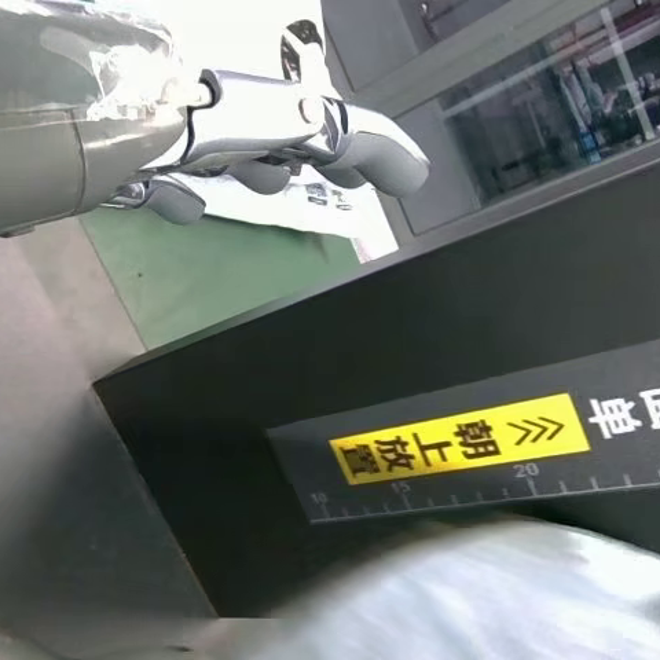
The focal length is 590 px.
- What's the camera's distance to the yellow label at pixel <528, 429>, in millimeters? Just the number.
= 177
